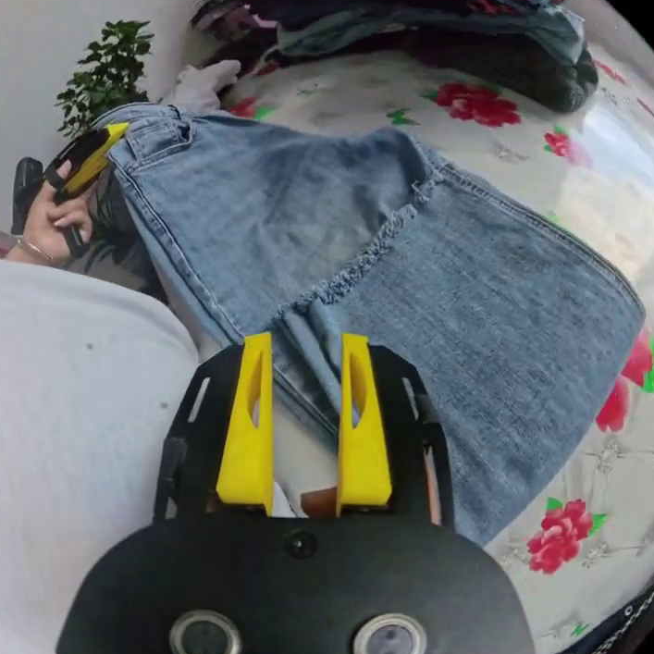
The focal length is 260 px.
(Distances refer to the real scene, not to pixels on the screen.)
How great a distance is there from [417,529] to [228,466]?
50mm

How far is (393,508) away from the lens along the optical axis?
55mm

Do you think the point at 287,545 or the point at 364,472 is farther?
the point at 364,472

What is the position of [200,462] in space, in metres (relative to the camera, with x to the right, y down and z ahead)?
(-0.034, 0.038, 0.060)

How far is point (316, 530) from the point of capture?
4.4 centimetres

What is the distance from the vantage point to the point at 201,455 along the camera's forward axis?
6.2 centimetres

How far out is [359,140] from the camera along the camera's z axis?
332mm

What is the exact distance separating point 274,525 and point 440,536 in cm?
3.7

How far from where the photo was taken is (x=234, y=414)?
0.247 feet

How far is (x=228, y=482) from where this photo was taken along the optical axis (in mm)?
56

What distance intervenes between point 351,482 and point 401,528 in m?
0.02

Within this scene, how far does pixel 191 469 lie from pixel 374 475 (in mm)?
50

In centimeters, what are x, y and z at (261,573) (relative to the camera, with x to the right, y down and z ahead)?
(-1.1, 4.7, 3.5)

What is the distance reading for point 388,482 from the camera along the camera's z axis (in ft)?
0.20

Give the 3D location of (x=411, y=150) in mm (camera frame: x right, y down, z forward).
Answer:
(119, -234, 298)

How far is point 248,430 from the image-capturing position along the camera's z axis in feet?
0.23

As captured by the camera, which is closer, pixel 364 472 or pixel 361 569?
pixel 361 569

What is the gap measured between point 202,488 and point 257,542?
0.076 feet

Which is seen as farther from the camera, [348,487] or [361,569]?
[348,487]

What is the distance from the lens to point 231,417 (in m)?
0.07
